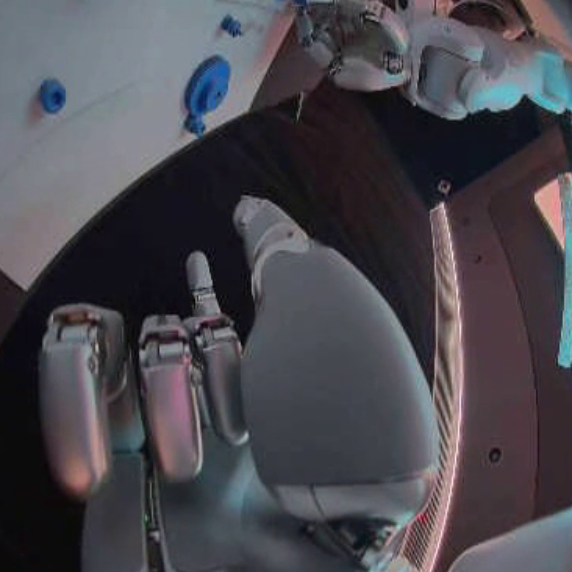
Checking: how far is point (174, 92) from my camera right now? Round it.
15 cm.
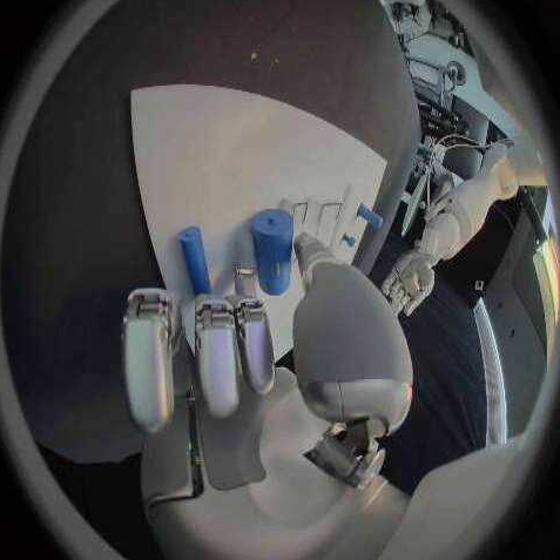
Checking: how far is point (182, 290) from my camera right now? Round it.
11 cm.
